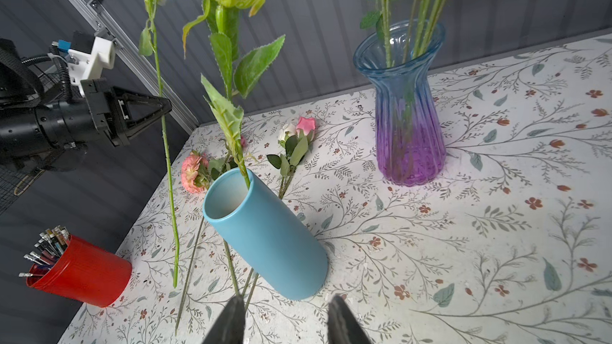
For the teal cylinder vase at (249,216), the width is 3 in.
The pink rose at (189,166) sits 26 in from the camera.
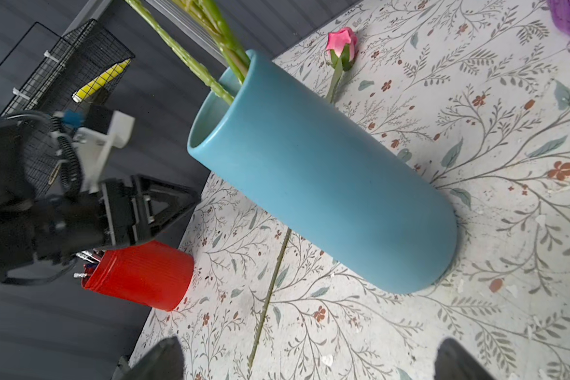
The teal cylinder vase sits 7 in from the camera.
